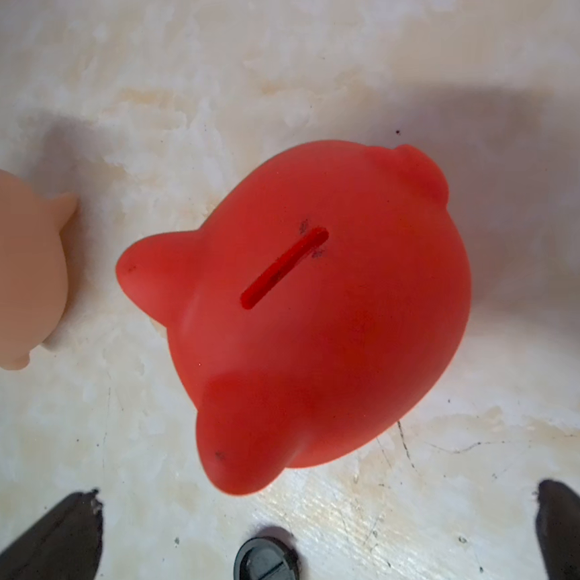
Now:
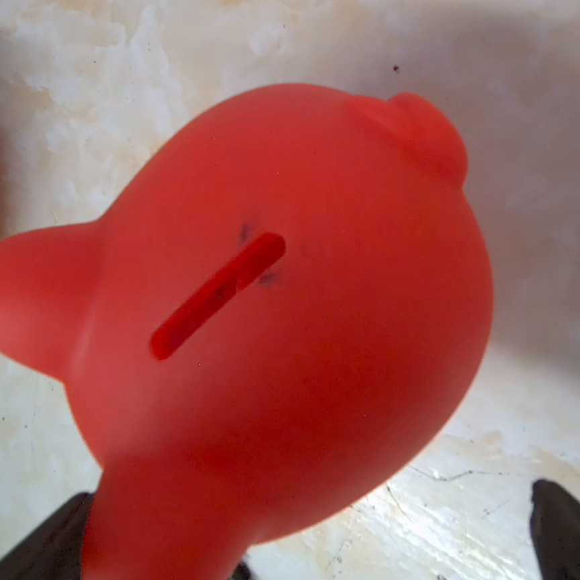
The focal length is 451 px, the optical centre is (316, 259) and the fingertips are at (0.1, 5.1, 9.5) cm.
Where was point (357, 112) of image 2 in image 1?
[372, 156]
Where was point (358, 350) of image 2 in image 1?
[386, 302]
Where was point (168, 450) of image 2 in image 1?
[253, 368]
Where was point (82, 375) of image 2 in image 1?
[190, 328]
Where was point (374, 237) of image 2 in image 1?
[391, 229]
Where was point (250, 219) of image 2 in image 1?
[305, 219]
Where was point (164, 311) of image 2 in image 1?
[249, 279]
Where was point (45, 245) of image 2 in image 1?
[168, 243]
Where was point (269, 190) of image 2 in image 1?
[317, 202]
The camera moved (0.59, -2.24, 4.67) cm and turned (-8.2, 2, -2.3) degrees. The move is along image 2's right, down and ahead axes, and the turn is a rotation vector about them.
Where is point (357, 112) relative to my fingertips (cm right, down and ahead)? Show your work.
In image 1: (372, 156)
Lens distortion: small, but non-square pixels can throw off triangulation
Estimated depth ≈ 9.8 cm
Right of the camera ≈ 0.9 cm
Down from the camera ≈ -3.0 cm
Offset = (right, down, depth) − fingertips = (0.9, -3.0, 9.8) − (0.1, 5.1, 9.5) = (0.8, -8.1, 0.3) cm
Would the fingertips close on that exact spot? no
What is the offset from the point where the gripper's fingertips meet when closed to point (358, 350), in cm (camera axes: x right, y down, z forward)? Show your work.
In image 1: (386, 302)
Lens distortion: small
Without the rotation = (386, 302) rotated by (8.2, -2, 2.3) degrees = (369, 240)
Disparity in y = 240 − 350 = -110 px
Pixels from centre = 240 − 259 = -19 px
Depth = (focal length × move down − pixels from centre × move ahead) ÷ disparity = (451 × (-2.24) − (-19) × 4.67) ÷ (-110) = (-1010.24 − (-88.73)) ÷ (-110) = -921.51 ÷ (-110) = 8.4 cm
Right of the camera = (x − centre x) × depth ÷ focal length = (358 − 316) × 8.4 ÷ 451 = 0.8 cm
Down from the camera = (y − centre y) × depth ÷ focal length = (350 − 259) × 8.4 ÷ 451 = 1.7 cm
Offset = (right, down, depth) − fingertips = (0.8, 1.7, 8.4) − (0.1, 5.1, 9.5) = (0.7, -3.4, -1.1) cm
Would the fingertips close on that exact spot? no
